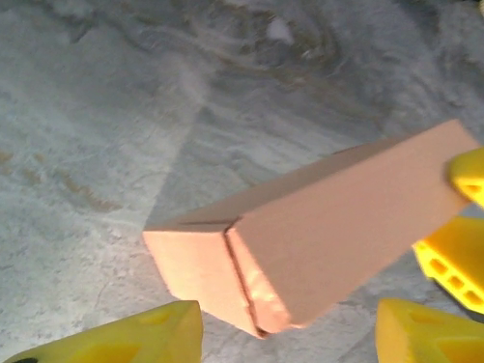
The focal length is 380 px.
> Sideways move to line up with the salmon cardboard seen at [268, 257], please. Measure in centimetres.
left by 0.6
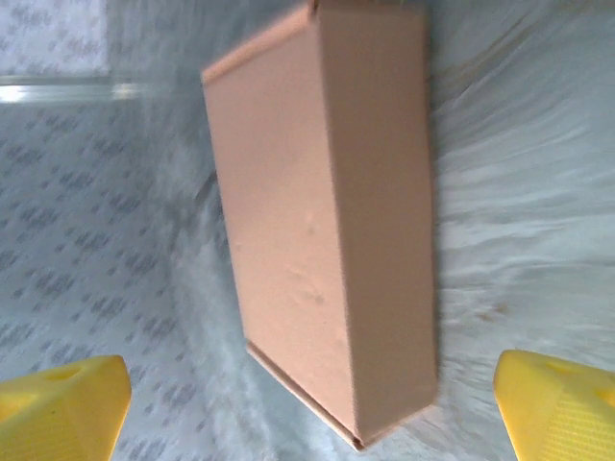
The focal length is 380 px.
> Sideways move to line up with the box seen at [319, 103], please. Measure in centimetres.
right by 0.2
